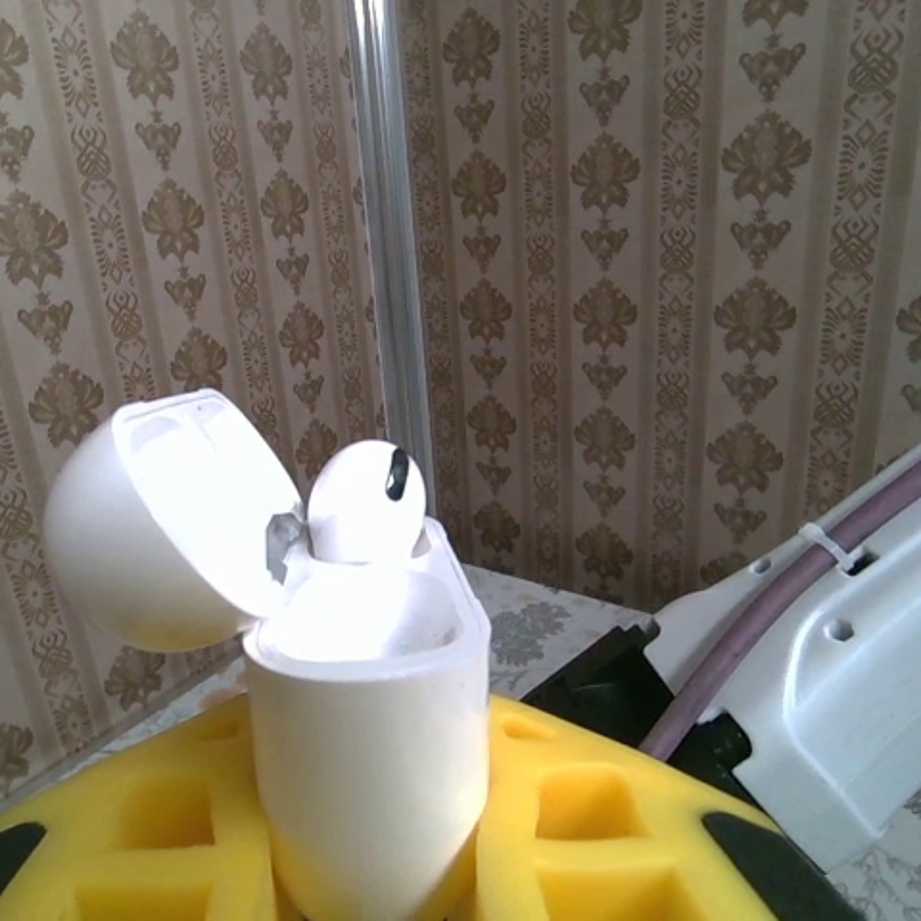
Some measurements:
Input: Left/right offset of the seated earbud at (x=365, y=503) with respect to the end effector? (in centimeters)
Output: 0.1 cm to the left
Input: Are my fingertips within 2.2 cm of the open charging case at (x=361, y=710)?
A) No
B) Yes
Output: A
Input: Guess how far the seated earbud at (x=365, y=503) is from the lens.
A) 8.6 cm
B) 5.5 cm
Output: A
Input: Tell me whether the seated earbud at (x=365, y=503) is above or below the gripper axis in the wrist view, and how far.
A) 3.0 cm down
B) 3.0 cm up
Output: B
